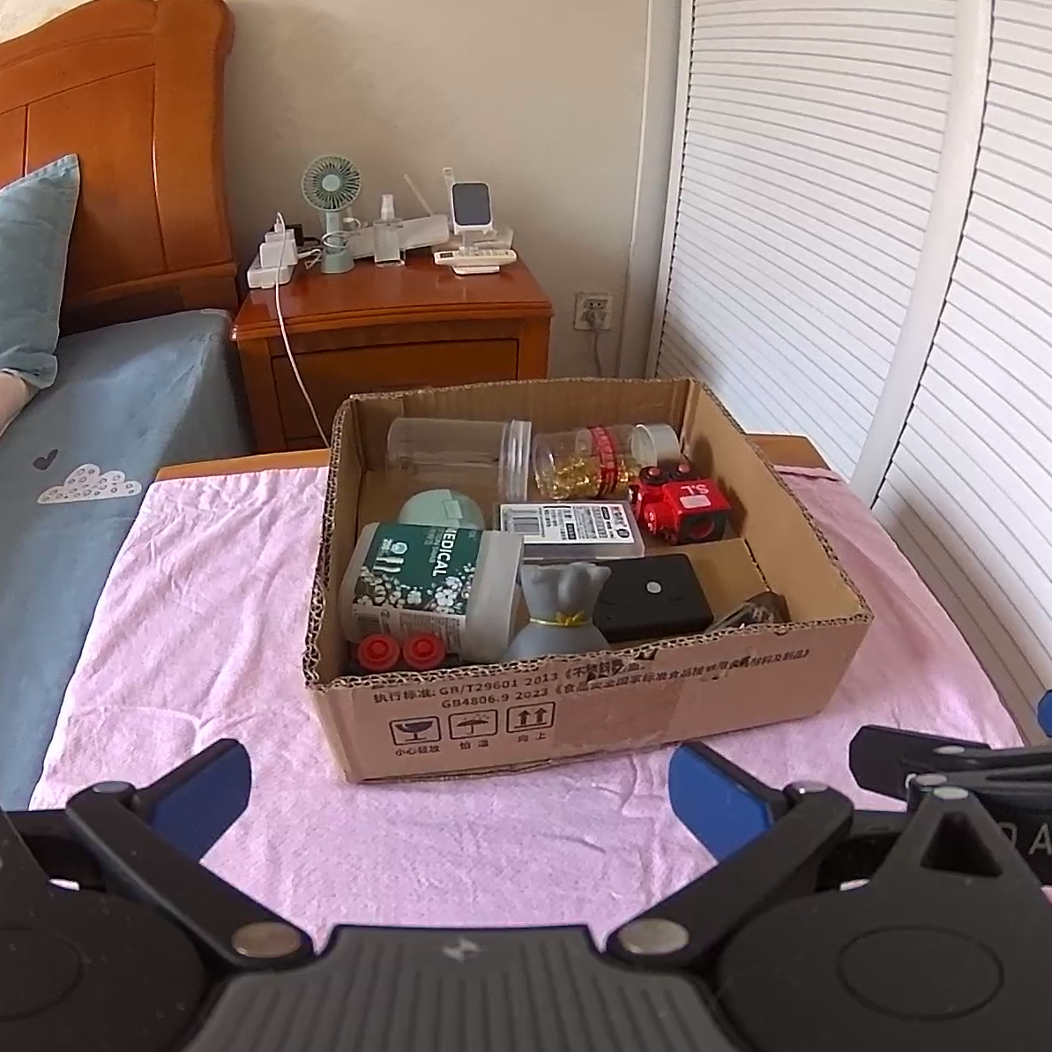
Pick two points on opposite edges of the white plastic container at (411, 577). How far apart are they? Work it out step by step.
Real size ≈ 8.3 cm
Opposite edges: (343, 579), (515, 600)
Size in the image = √((515 − 343)² + (600 − 579)²) = 173 px
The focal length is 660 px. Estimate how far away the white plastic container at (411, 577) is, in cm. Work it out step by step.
Depth = focal length × real size ÷ size in the image = 660 × 8.3 ÷ 173 = 31.7 cm
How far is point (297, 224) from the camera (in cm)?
105.0
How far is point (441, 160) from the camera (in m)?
1.06
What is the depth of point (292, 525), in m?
0.44
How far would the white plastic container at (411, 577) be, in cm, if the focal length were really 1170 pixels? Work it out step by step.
Depth = focal length × real size ÷ size in the image = 1170 × 8.3 ÷ 173 = 56.1 cm
